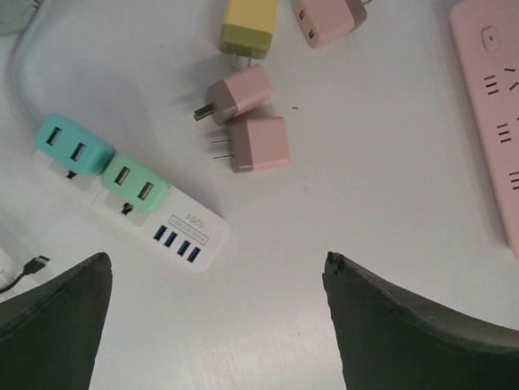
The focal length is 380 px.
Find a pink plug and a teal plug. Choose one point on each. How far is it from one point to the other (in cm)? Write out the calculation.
Pink plug: pixel (259, 142), depth ~ 30.5 cm
Teal plug: pixel (79, 150), depth ~ 24.9 cm
Difference in the image plane ~ 12.5 cm
Depth difference = 30.5 - 24.9 = 5.6 cm
Straight-line distance = sqrt(difference in the image plane**2 + depth difference**2) = sqrt(12.5**2 + 5.6**2) = 13.7 cm
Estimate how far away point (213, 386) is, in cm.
33.6
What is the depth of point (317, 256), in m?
0.340
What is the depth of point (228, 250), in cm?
33.3
